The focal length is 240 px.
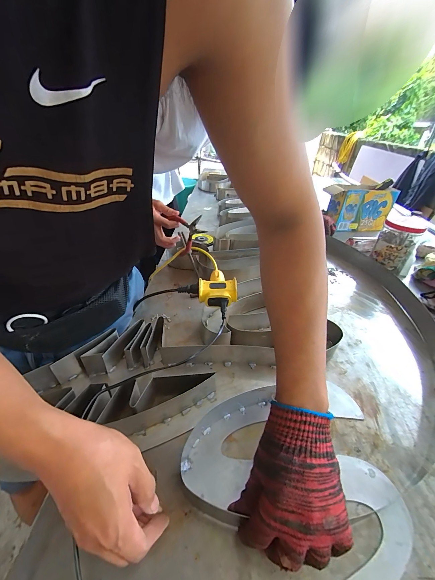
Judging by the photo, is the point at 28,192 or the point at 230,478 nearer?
the point at 28,192

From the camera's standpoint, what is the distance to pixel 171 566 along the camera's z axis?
258mm

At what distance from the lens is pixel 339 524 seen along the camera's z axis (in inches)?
9.17

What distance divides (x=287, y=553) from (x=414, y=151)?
262.5 centimetres

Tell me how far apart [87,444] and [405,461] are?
0.423 meters

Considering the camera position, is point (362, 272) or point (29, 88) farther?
point (362, 272)

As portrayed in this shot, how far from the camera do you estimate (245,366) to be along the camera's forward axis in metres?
0.463

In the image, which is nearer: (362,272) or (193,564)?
(193,564)

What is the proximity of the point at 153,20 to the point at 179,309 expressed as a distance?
0.487 m

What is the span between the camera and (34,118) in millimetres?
161

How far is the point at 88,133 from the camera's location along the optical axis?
180 millimetres

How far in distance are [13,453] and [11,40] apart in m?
0.295

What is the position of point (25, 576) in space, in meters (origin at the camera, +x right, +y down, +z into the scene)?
(-0.196, 0.292, 0.247)

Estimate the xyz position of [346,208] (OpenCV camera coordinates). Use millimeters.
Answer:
(524, -329, 983)

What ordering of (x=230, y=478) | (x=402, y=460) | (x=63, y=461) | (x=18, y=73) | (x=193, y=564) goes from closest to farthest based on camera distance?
(x=18, y=73), (x=63, y=461), (x=193, y=564), (x=230, y=478), (x=402, y=460)

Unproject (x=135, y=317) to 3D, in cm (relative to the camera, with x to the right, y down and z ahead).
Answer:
(-18.9, 6.4, 55.3)

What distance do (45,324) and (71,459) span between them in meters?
0.227

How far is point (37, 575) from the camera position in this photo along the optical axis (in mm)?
247

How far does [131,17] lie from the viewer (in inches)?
6.07

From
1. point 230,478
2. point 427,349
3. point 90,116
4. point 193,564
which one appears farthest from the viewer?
point 427,349

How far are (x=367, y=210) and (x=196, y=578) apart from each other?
116.9 centimetres

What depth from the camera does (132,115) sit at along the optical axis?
0.631 ft

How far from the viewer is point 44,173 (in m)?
0.185
